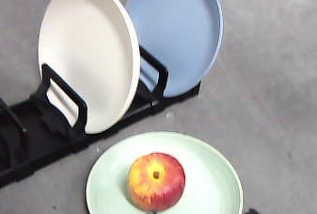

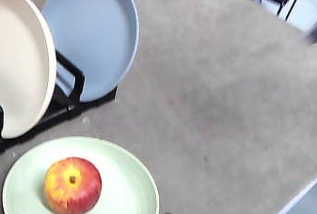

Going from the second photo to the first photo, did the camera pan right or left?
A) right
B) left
B
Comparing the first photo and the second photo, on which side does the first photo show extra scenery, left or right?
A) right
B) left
B
